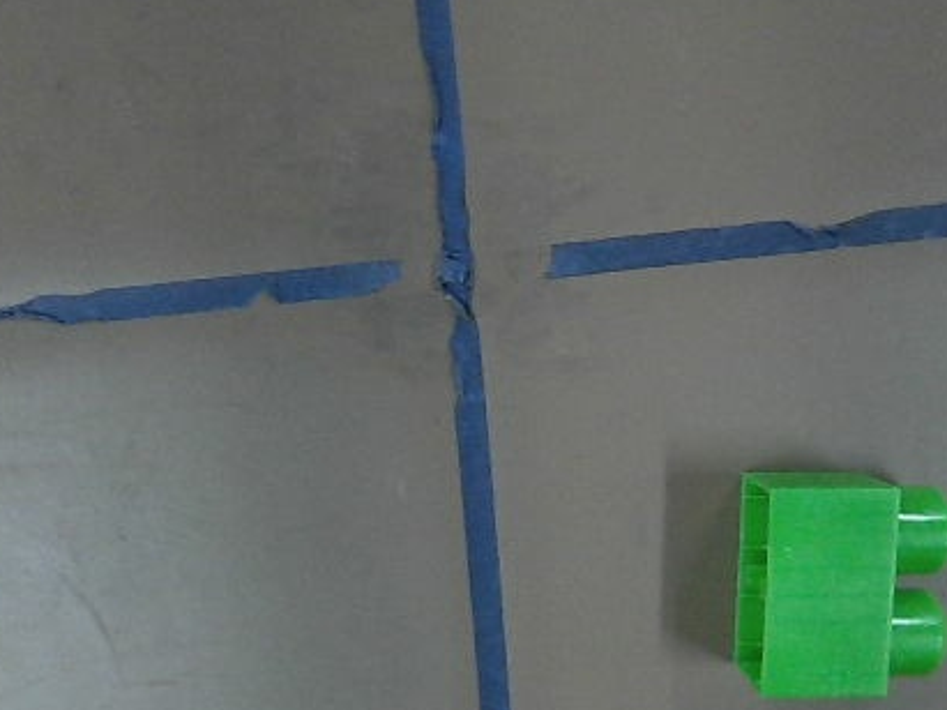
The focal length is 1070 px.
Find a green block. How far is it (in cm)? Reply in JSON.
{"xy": [826, 623], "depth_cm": 31.2}
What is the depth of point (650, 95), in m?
0.319
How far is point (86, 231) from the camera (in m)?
0.329
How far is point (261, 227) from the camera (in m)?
0.328
